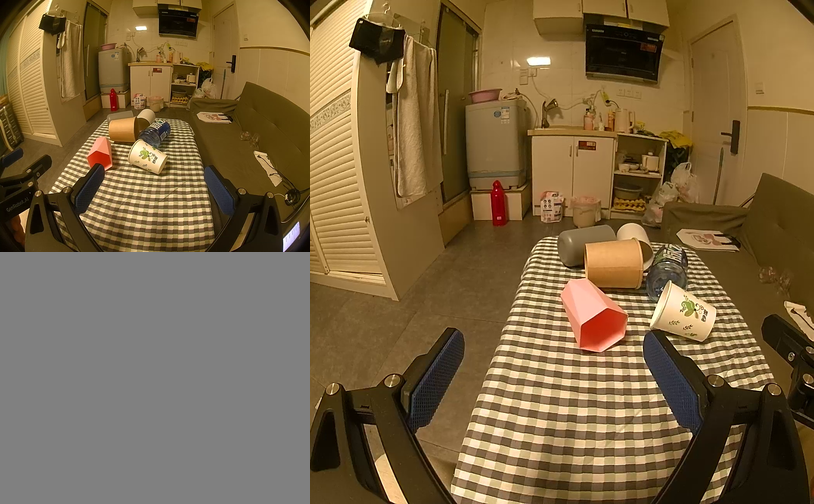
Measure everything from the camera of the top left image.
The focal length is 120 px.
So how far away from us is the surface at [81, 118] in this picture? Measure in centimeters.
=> 146.0 centimeters
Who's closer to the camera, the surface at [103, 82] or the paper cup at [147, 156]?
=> the paper cup at [147, 156]
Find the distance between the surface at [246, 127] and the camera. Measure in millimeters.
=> 835 millimeters
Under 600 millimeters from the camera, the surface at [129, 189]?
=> yes
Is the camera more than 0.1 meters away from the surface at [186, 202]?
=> yes
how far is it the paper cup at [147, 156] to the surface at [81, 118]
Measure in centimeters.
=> 158.6 centimeters
